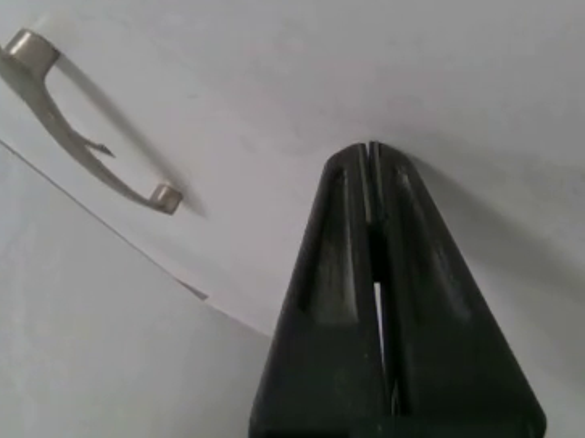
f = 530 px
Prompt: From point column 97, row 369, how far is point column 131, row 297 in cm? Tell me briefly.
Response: Just about 13.3 centimeters.

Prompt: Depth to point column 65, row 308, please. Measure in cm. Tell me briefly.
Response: 103.3 centimeters from the camera.

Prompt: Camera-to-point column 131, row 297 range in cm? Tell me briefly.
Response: Maybe 100.0 centimeters.

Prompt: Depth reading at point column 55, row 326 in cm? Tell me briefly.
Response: Roughly 102.1 centimeters.

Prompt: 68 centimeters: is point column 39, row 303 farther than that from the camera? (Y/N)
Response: Y

